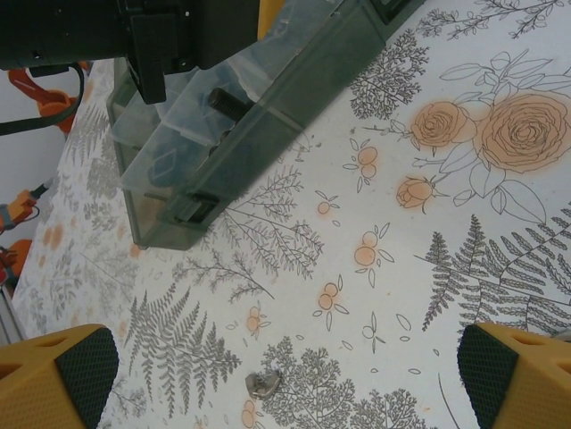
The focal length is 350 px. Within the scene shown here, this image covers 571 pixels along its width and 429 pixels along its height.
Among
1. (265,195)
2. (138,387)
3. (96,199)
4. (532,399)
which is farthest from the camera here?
(96,199)

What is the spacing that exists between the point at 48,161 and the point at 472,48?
698mm

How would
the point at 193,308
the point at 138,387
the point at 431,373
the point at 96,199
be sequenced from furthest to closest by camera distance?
the point at 96,199 > the point at 138,387 > the point at 193,308 > the point at 431,373

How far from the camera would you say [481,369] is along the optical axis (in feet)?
0.279

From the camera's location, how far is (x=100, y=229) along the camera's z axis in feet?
1.405

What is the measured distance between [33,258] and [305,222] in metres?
0.536

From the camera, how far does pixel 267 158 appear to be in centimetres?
25.4

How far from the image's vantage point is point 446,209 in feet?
0.590

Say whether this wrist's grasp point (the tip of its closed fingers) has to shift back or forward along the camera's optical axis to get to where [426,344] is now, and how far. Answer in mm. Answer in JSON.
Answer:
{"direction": "forward", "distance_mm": 78}

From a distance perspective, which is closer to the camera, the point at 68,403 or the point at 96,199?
the point at 68,403

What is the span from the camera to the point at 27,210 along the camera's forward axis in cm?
63.2

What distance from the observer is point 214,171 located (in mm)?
238

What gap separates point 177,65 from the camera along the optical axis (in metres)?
0.187

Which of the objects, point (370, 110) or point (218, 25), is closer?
point (218, 25)

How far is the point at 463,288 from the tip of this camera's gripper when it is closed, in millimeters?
112

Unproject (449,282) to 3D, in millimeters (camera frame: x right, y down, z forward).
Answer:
(80, 34, 171)

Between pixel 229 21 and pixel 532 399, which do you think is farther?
pixel 229 21

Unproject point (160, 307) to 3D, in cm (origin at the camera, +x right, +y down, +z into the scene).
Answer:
(-11.4, 8.4, 31.6)

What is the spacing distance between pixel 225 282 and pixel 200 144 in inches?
4.66

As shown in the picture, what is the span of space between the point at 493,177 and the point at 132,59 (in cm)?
18.6

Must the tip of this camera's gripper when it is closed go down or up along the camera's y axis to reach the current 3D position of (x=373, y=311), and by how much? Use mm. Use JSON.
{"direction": "down", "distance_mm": 19}

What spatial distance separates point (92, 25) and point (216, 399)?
24.0 centimetres

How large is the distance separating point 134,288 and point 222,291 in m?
0.133

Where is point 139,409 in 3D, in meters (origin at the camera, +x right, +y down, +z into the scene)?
(-0.128, 0.170, 0.303)

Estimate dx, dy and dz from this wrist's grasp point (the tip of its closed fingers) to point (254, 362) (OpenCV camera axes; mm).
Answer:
(-22, 66, 142)

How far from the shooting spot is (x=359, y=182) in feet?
0.704

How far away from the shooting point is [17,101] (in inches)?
22.90
